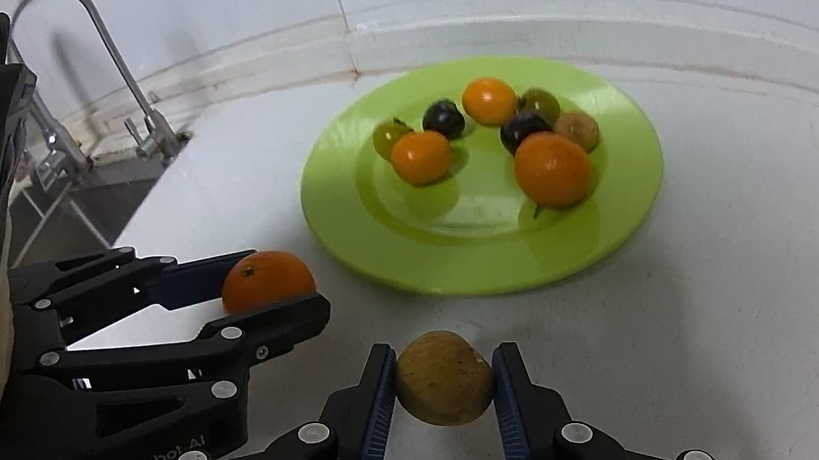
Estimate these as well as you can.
The tap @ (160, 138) stays where it is. Does the green plate @ (469, 232) need to be moved left or right to reach it?
Options: left | right
left
The orange @ (264, 278) stays put; to reach it, must the tap move farther from the camera or closer to it?
Options: farther | closer
closer
Moving the tap toward the small yellow-brown fruit @ (443, 380): is that a move to the left or to the right in this view?
Options: left | right
right
In the picture, would the orange @ (264, 278) be moved right or left to get to the green plate @ (469, 232)?
Options: right | left
right
